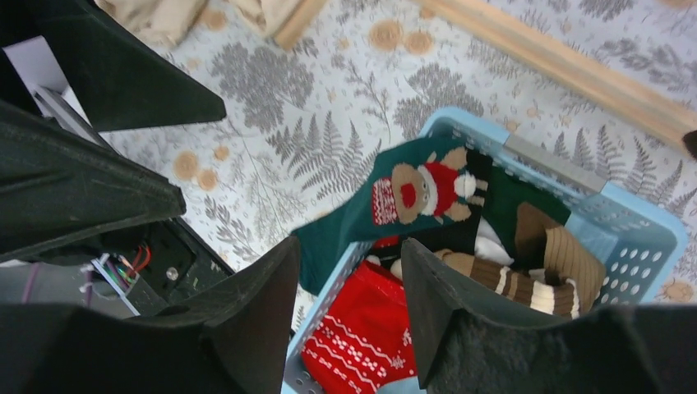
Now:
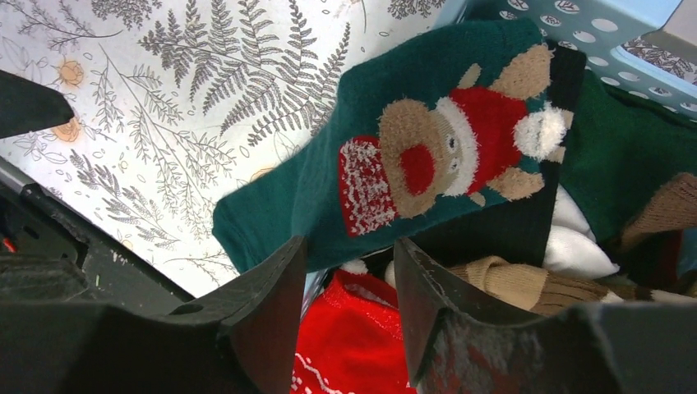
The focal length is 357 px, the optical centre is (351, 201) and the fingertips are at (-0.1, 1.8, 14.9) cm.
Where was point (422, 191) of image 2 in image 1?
[410, 206]
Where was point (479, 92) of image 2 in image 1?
[436, 164]
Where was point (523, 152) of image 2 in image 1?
[458, 194]
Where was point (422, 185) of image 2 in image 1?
[410, 203]
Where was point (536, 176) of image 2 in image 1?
[465, 207]
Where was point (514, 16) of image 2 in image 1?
[456, 138]
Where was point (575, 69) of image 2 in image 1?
[484, 162]
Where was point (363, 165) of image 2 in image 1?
[383, 190]
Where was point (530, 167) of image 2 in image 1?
[462, 202]
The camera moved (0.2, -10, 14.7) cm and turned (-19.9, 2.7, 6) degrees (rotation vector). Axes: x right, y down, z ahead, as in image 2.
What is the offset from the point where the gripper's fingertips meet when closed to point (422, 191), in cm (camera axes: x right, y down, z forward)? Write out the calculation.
In image 1: (410, 206)
Lens distortion: small
Corrected for the turn = (410, 206) rotated by (19.9, -2.7, -6) degrees = (389, 72)
Parallax in y = 72 - 191 = -119 px
Pixels from centre = 72 - 201 = -129 px
Depth = (focal length * move down - pixels from centre * move ahead) / parallax = (357 * (-10) - (-129) * 14.7) / (-119) = (-3570 - (-1896.3)) / (-119) = -1673.7 / (-119) = 14.1 cm
Right of the camera = (x - centre x) * depth / focal length = (422 - 351) * 14.1 / 357 = 2.8 cm
Down from the camera = (y - centre y) * depth / focal length = (191 - 201) * 14.1 / 357 = -0.4 cm
Offset = (right, down, depth) - fingertips = (2.8, -0.4, 14.1) - (-0.1, 1.8, 14.9) = (2.9, -2.2, -0.8) cm
Would closing now pinch that exact spot? no
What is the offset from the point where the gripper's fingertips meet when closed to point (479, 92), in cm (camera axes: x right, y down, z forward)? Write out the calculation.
In image 1: (436, 164)
Lens distortion: small
Corrected for the turn = (436, 164) rotated by (19.9, -2.7, -6) degrees = (415, 20)
Parallax in y = 20 - 92 = -72 px
Pixels from centre = 20 - 201 = -181 px
Depth = (focal length * move down - pixels from centre * move ahead) / parallax = (357 * (-10) - (-181) * 14.7) / (-72) = (-3570 - (-2660.7)) / (-72) = -909.3 / (-72) = 12.6 cm
Right of the camera = (x - centre x) * depth / focal length = (479 - 351) * 12.6 / 357 = 4.5 cm
Down from the camera = (y - centre y) * depth / focal length = (92 - 201) * 12.6 / 357 = -3.8 cm
Offset = (right, down, depth) - fingertips = (4.5, -3.8, 12.6) - (-0.1, 1.8, 14.9) = (4.6, -5.6, -2.3) cm
Would closing now pinch that exact spot? no
